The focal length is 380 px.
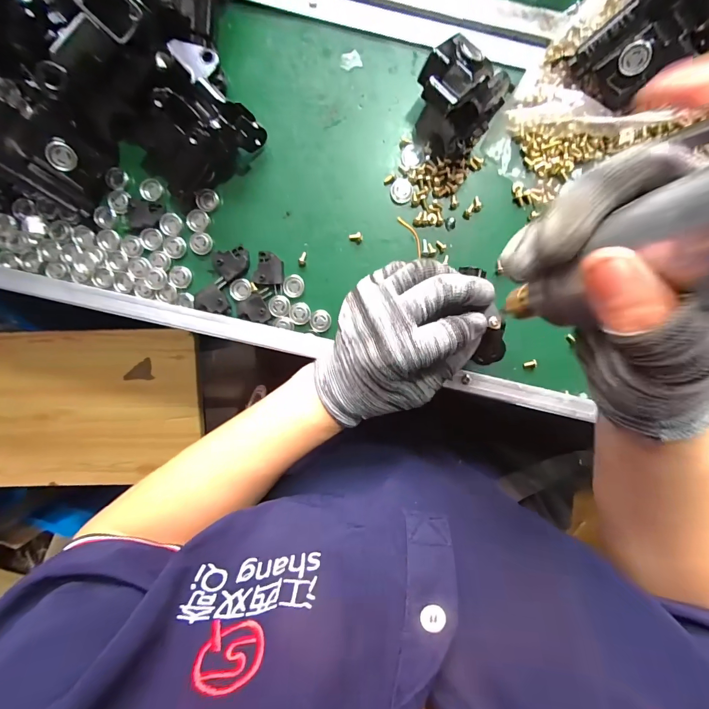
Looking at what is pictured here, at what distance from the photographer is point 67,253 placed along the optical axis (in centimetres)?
31.9

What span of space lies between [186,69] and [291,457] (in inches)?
11.63

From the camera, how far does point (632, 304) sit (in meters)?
0.115

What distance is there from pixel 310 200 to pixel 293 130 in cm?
5.6

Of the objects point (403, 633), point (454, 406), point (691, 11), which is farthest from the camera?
point (454, 406)

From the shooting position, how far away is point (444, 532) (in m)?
0.215

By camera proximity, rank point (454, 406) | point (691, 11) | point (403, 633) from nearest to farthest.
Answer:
1. point (403, 633)
2. point (691, 11)
3. point (454, 406)

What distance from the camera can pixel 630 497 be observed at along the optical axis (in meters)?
0.216

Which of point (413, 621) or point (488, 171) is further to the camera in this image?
point (488, 171)

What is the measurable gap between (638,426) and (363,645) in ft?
0.529

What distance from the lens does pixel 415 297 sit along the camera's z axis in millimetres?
228

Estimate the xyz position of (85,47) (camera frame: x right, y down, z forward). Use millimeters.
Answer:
(-176, -201, 248)

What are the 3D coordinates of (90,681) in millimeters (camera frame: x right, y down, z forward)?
(-94, 117, 135)

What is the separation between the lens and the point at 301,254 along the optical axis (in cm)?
32.0

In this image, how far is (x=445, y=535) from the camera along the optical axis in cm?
21.3

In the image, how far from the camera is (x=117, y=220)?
318 millimetres

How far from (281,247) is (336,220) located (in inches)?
2.02

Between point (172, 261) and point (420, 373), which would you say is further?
point (172, 261)

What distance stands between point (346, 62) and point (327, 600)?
1.223ft

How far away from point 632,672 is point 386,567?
10.9 cm

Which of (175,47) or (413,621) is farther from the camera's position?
(175,47)

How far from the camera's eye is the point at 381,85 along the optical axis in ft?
1.008

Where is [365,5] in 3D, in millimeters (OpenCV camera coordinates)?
(9, -275, 299)
